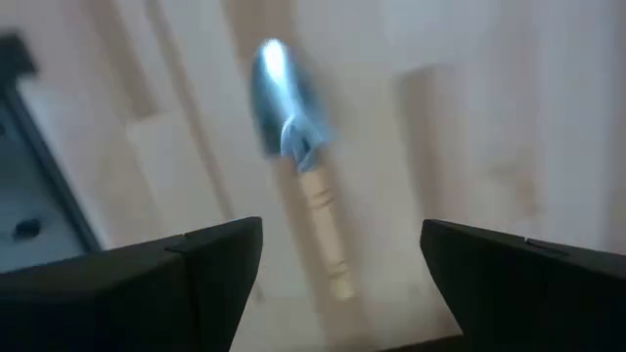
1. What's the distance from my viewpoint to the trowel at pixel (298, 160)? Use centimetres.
21.5 cm
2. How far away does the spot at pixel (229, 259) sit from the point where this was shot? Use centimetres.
8.1 cm
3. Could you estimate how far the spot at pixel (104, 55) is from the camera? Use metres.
0.197 m
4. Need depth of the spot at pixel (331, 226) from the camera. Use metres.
0.232 m
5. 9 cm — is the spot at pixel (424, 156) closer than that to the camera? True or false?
false
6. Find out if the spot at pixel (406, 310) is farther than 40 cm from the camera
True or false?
false
